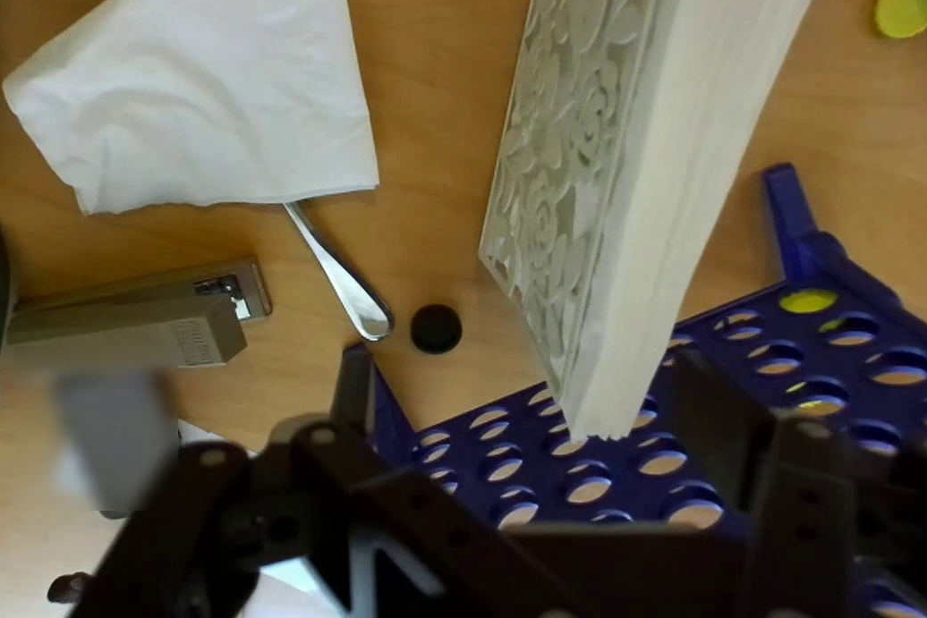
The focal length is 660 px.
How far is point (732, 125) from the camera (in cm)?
19.2
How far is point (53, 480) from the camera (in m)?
0.437
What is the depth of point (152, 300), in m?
0.354
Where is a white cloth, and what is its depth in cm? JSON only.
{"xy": [187, 102], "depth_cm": 30.9}
